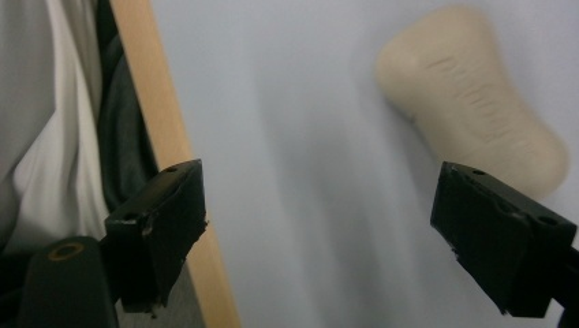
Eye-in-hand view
Tell me the distance from the viewpoint to the bar located at (471,103). Roughly is fine.

12 cm

I need to know if the spot at pixel (174,194) is closer than 5 cm to the camera. Return a boolean.

false

i need the depth for the spot at pixel (215,168)
Roughly is fine.

17 cm

depth of the spot at pixel (313,194)
Roughly is fine.

16 cm

Distance from the bar located at (471,103) to the spot at pixel (202,82)? Roughly is fine.

13 cm

Give me the range from the camera to the spot at pixel (324,127). Roughly is fine.

16 cm

